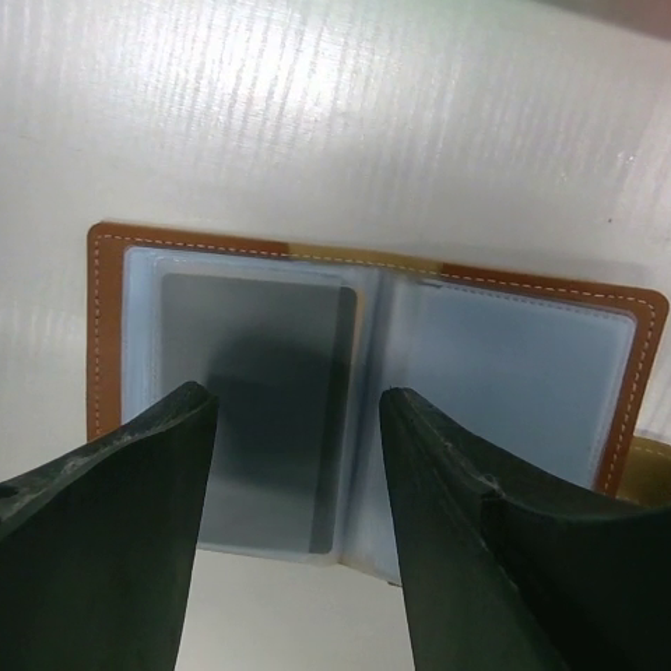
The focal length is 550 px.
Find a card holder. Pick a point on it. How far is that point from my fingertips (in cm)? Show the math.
Where the fingertips would meet: at (296, 400), depth ~ 14.9 cm
Card holder: at (298, 334), depth ~ 15.6 cm
Ahead = object depth - fingertip depth = 15.6 - 14.9 = 0.7 cm
Right of the fingertips ~ 0.1 cm
Down from the fingertips ~ -1.8 cm
Total distance = sqrt(ahead**2 + right**2 + down**2) = sqrt(0.7**2 + 0.1**2 + (-1.8)**2) = 1.9 cm
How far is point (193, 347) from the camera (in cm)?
16.0
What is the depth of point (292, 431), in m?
0.162
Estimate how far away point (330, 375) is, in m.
0.158
